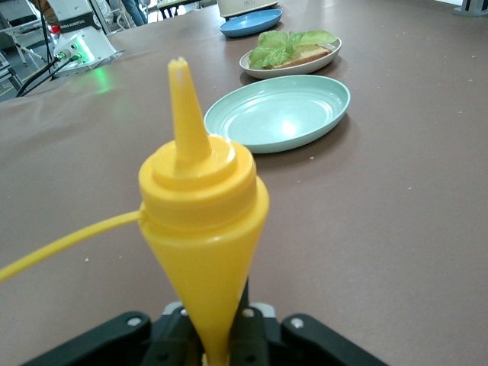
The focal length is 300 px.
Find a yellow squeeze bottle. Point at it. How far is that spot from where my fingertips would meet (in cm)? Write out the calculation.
Where the fingertips would meet: pixel (226, 291), depth ≈ 16.4 cm
Yellow squeeze bottle: pixel (206, 205), depth ≈ 7.7 cm
Ahead = object depth − fingertip depth = 7.7 − 16.4 = -8.7 cm
Right of the fingertips ≈ 0.0 cm
Down from the fingertips ≈ -5.4 cm
Distance = √(ahead² + right² + down²) = √((-8.7)² + 0.0² + (-5.4)²) = 10.2 cm
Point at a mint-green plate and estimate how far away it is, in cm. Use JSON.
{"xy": [275, 114], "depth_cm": 42.1}
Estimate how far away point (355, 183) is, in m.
0.285
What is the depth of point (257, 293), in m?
0.219
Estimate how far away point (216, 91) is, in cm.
56.1
